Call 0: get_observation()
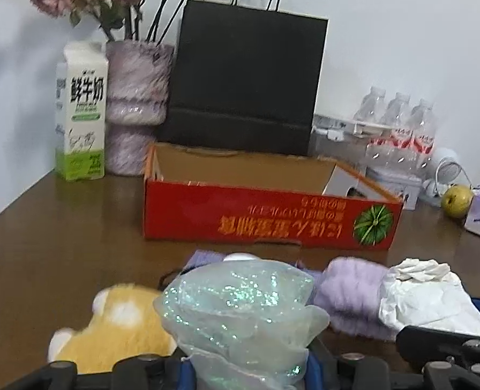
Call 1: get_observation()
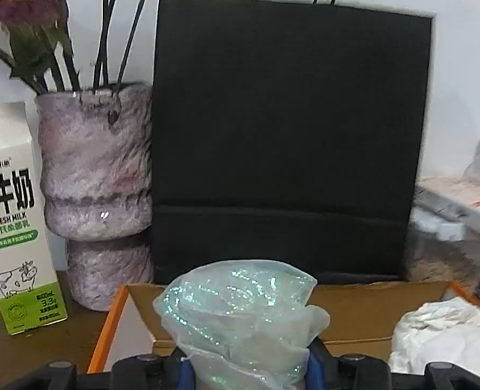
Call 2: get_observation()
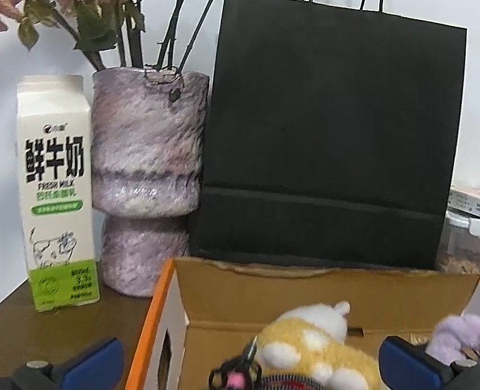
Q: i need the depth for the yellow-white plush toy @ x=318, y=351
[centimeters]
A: Roughly 25.1 cm.
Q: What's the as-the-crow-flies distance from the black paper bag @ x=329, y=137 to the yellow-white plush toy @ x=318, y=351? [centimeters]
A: Roughly 21.3 cm.
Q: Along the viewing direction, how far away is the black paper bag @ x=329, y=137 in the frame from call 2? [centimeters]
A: Roughly 38.5 cm.
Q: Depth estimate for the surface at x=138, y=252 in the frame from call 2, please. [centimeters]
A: Roughly 41.2 cm.
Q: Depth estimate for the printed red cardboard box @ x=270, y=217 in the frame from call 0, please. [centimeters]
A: Roughly 47.1 cm.
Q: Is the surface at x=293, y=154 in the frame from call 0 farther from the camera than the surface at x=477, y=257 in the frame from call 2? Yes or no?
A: Yes.
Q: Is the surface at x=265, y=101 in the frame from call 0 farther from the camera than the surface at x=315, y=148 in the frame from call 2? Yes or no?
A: Yes.
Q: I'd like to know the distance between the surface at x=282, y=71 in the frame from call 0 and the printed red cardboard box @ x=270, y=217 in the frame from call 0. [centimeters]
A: Roughly 32.7 cm.
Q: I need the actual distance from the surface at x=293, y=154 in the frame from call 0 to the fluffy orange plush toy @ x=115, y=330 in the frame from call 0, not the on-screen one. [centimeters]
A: Roughly 56.2 cm.
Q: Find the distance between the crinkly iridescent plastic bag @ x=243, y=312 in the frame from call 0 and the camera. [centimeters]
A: Roughly 12.1 cm.
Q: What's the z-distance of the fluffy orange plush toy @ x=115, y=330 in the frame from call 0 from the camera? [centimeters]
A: Roughly 21.1 cm.
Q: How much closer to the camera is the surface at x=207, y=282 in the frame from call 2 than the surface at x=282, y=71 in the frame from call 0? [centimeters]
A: 32.6 cm.
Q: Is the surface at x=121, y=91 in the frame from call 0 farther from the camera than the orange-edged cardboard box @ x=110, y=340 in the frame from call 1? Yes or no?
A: Yes.
